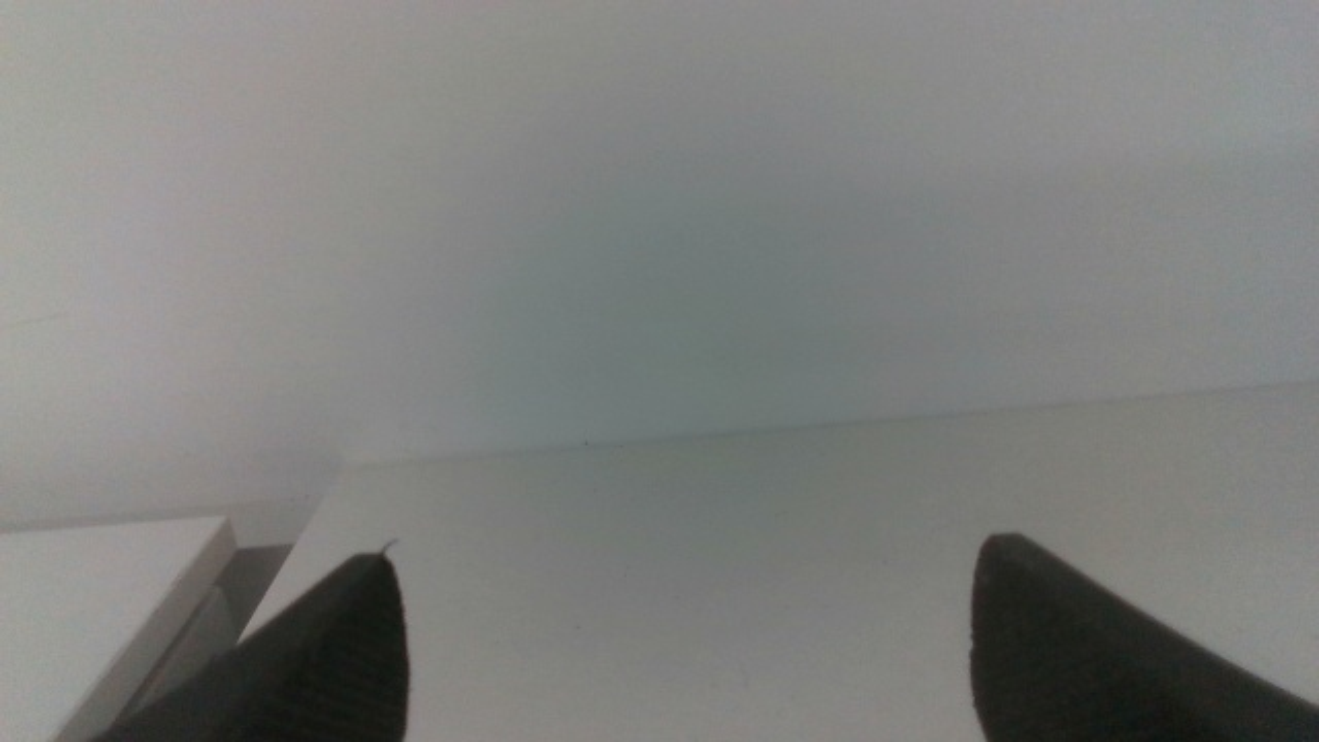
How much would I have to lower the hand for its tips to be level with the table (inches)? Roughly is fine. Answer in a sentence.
The drop is 9 inches.
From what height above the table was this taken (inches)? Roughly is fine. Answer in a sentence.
It's 11 inches up.
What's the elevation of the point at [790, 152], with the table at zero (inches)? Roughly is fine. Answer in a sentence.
Its height is 8 inches.
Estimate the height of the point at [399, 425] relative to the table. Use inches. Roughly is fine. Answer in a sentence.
Its height is 1 inch.
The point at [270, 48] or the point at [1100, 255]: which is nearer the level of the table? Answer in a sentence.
It's the point at [1100, 255].
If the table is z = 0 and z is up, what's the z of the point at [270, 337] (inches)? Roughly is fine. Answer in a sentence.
Its height is 4 inches.
